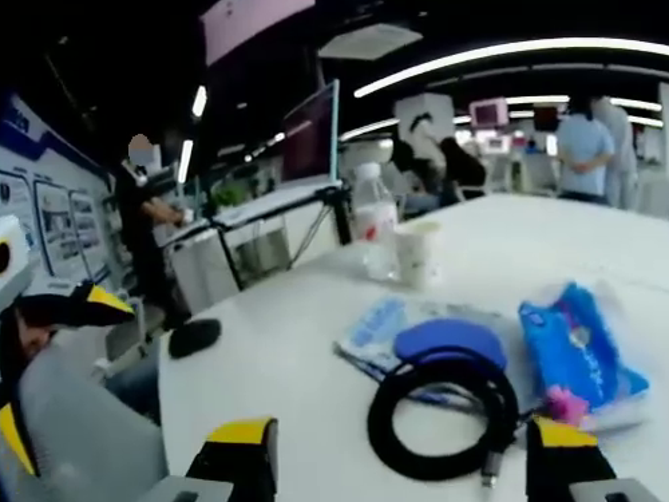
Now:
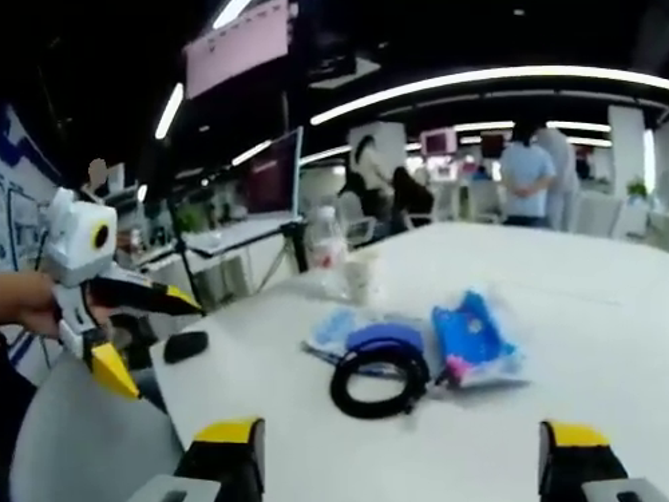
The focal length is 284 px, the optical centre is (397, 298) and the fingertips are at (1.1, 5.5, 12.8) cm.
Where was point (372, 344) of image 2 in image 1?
[434, 355]
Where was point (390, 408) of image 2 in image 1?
[460, 466]
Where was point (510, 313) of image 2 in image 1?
[623, 319]
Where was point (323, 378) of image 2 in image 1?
[359, 400]
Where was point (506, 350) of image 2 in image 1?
[627, 376]
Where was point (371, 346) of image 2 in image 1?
[432, 357]
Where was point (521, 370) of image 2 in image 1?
[645, 404]
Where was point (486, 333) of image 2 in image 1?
[596, 348]
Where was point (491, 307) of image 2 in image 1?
[602, 308]
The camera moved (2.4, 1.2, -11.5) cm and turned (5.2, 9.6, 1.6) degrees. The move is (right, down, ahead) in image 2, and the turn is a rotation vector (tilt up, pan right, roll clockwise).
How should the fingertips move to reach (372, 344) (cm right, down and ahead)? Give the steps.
Match in image 1: (434, 355)
Lens distortion: small
Corrected for the turn = (434, 355) rotated by (-5.2, -9.6, -1.6) degrees = (388, 381)
Shift in y = 381 − 344 = 37 px
Pixels from centre = 381 − 298 = 83 px
Depth = (focal length × move down − pixels from centre × move ahead) ÷ shift = (284 × 1.2 − 83 × (-11.5)) ÷ 37 = (340.8 − (-954.5)) ÷ 37 = 1295.3 ÷ 37 = 35.0 cm
Right of the camera = (x − centre x) × depth ÷ focal length = (372 − 397) × 35.0 ÷ 284 = -3.1 cm
Down from the camera = (y − centre y) × depth ÷ focal length = (344 − 298) × 35.0 ÷ 284 = 5.7 cm
From the fingertips = (right, down, depth) − fingertips = (-3.1, 5.7, 35.0) − (1.1, 5.5, 12.8) = (-4.2, 0.2, 22.2) cm
Is that point where the fingertips would close? no
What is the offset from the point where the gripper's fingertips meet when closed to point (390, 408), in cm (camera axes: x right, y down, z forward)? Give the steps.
Match in image 1: (460, 466)
Lens distortion: too large to triangulate
Depth ≈ 26.2 cm
Right of the camera ≈ -0.7 cm
Down from the camera ≈ 10.8 cm
From the fingertips = (right, down, depth) − fingertips = (-0.7, 10.8, 26.2) − (1.1, 5.5, 12.8) = (-1.8, 5.3, 13.4) cm
Is that point where the fingertips would close? no
